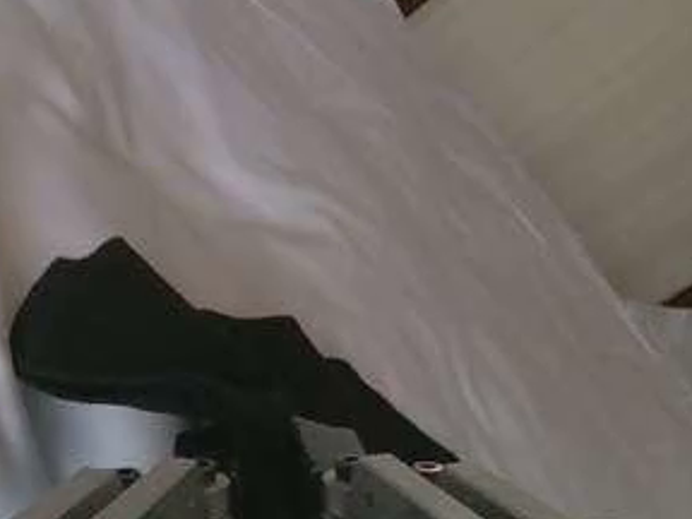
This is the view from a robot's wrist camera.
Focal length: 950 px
<question>What's the distance to the point at (315, 90) from the camera position?
(A) 133.4 centimeters (B) 19.4 centimeters (C) 36.9 centimeters (D) 70.2 centimeters</question>
<answer>D</answer>
<question>Tell me the distance from the camera to the point at (260, 44).
(A) 117.2 centimeters (B) 67.9 centimeters</question>
<answer>B</answer>
<question>What's the camera depth reading for the point at (166, 32)?
(A) 29.9 centimeters (B) 49.8 centimeters</question>
<answer>B</answer>
<question>Quick one: the point at (320, 106) nearer the lens than the point at (599, 207)?
(A) No (B) Yes</question>
<answer>B</answer>
<question>does the point at (505, 320) exceed 160 centimeters in distance from the camera
(A) Yes (B) No</question>
<answer>B</answer>
<question>Give me the depth of the point at (654, 75).
(A) 351.6 centimeters (B) 557.2 centimeters (C) 883.2 centimeters (D) 221.8 centimeters</question>
<answer>A</answer>
<question>Estimate the true distance between the point at (166, 32) and the point at (505, 320).
(A) 35.8 centimeters (B) 18.7 centimeters</question>
<answer>A</answer>
